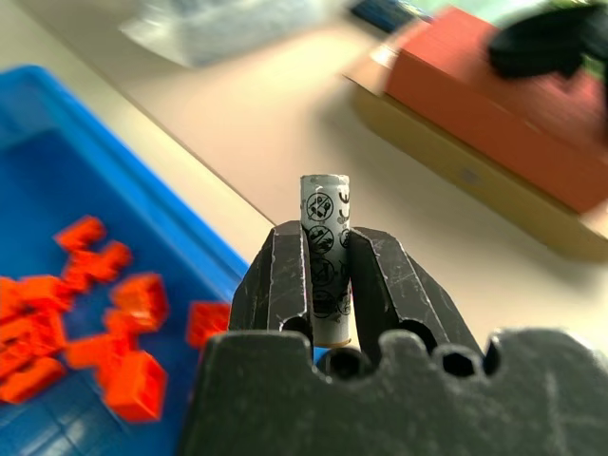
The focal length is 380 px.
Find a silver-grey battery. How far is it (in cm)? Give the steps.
Pixel: (326, 192)
Edges: (324, 175), (326, 346)
Size in pixels = √((326 − 324)² + (346 − 175)²) = 171 px
Physical size ≈ 4.9 cm
Depth = focal length × physical size ÷ size in pixels = 380 × 4.9 ÷ 171 = 10.9 cm
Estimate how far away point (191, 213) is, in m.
0.260
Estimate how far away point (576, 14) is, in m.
0.267
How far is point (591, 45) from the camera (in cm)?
25.5
